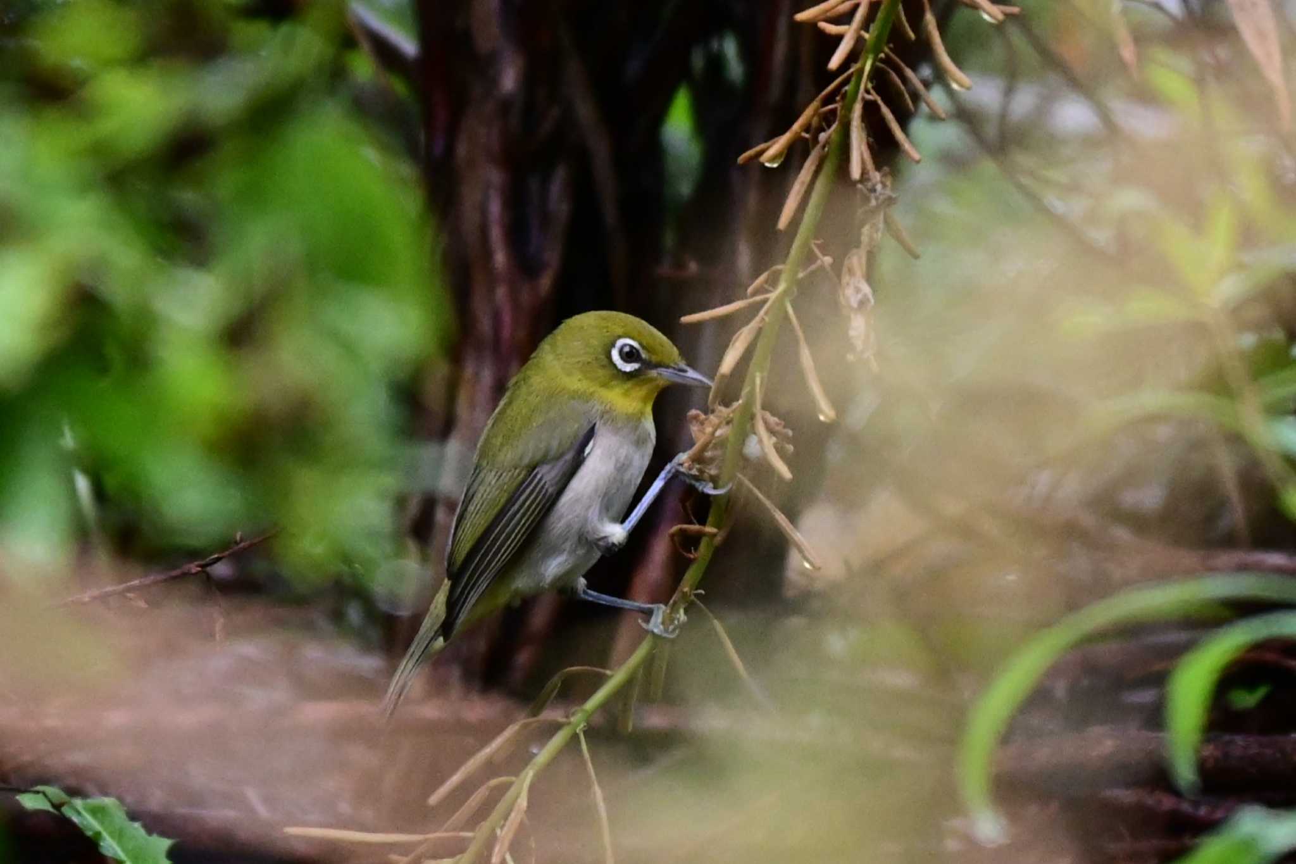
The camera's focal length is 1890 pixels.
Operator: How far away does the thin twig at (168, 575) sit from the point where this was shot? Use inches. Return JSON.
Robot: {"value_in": 18.9}
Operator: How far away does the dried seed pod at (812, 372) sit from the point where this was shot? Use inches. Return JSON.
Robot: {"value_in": 14.9}
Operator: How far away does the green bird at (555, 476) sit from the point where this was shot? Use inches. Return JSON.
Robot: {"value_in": 20.4}
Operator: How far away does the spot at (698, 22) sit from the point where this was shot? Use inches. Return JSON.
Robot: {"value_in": 20.9}
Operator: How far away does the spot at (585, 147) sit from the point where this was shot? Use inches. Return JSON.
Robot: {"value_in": 19.4}
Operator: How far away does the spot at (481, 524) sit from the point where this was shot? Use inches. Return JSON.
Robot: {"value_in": 19.8}
